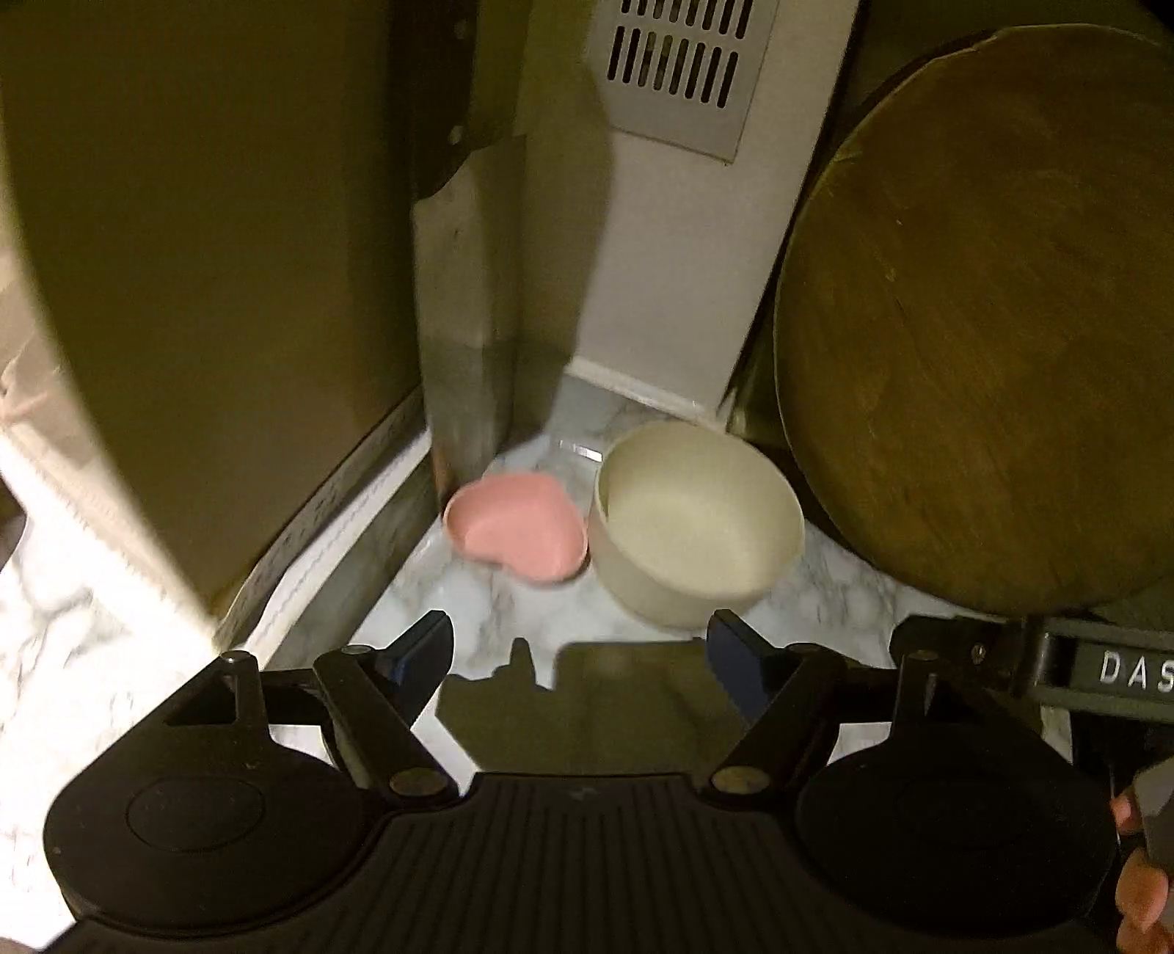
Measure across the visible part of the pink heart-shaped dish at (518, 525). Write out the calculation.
Actual span ≈ 6.1 cm
Opposite edges: (515, 472), (515, 577)
Span in the image = 577 - 472 = 105 px
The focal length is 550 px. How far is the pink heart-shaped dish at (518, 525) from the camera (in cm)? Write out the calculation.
Distance from the camera = focal length * actual span / span in the image = 550 * 6.1 / 105 = 32.0 cm
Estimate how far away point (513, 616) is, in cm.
28.5
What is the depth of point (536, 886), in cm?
4.4
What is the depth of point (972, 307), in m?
0.20
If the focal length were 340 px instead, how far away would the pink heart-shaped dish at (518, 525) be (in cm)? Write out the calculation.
Distance from the camera = focal length * actual span / span in the image = 340 * 6.1 / 105 = 19.8 cm
